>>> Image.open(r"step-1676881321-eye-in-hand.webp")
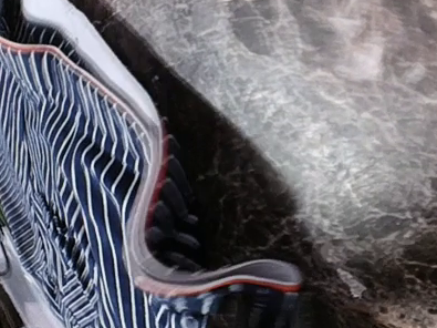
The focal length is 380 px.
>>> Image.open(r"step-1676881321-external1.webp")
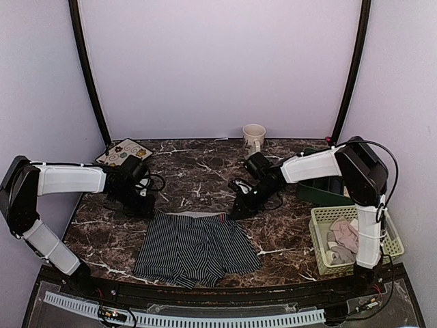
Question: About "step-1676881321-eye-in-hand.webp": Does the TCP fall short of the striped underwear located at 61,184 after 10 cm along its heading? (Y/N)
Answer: N

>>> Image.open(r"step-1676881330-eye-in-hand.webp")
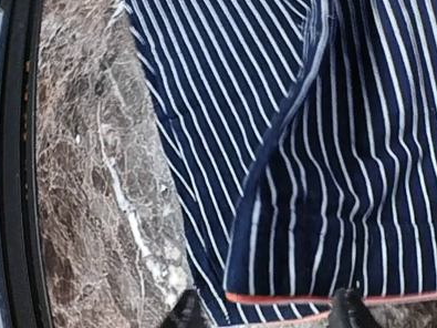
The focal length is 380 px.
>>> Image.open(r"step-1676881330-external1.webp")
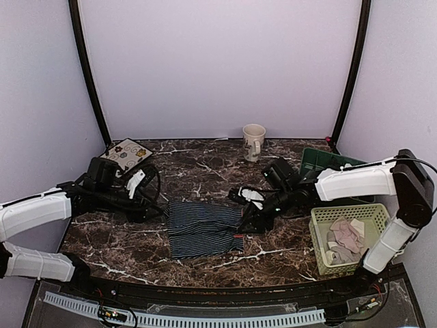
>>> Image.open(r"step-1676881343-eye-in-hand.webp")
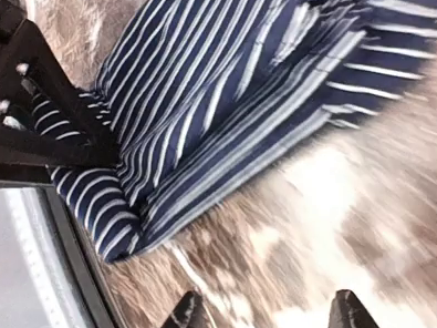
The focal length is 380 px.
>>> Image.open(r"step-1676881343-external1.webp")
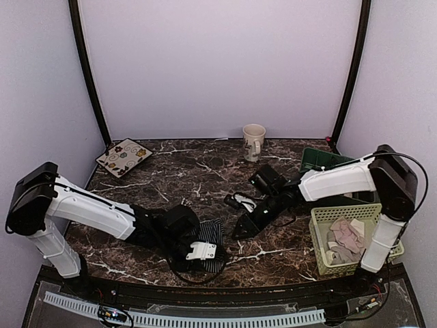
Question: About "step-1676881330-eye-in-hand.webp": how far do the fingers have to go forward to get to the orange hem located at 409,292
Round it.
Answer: 3 cm

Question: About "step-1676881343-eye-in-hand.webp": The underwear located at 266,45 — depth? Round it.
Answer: 13 cm

